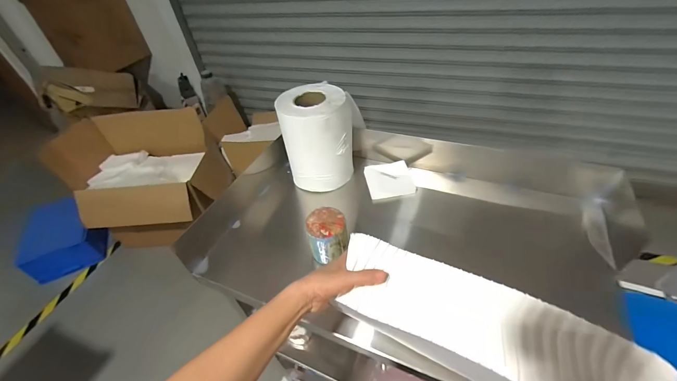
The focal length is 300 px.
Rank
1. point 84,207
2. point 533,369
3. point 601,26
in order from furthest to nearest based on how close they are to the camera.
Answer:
point 601,26 > point 84,207 > point 533,369

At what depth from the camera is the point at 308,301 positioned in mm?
410

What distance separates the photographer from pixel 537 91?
2208 mm

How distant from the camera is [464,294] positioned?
41.7 cm

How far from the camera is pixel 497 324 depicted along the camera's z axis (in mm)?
385

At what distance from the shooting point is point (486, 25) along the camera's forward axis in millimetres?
2126

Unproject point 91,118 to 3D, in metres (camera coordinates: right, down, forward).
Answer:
(-1.559, -0.455, 1.871)

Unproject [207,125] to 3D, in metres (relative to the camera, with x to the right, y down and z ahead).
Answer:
(-0.729, -0.359, 1.644)

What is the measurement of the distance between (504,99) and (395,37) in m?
0.988

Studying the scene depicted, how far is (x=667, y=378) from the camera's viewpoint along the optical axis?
12.71 inches

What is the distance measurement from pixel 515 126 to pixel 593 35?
0.696 meters

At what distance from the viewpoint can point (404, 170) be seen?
83.5 centimetres

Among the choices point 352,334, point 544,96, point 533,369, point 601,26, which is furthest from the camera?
point 544,96

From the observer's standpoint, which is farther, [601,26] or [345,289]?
[601,26]

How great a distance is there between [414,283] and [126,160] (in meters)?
1.992

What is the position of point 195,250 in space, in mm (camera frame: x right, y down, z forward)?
(-330, 137, 684)

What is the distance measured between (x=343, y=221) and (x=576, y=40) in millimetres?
2269

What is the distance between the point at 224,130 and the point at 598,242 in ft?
5.621

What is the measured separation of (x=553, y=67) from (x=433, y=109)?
2.753 ft

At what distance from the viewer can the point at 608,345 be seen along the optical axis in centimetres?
34.5

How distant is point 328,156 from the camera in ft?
2.449

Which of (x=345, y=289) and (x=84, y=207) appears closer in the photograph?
(x=345, y=289)

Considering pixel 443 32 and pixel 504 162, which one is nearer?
pixel 504 162
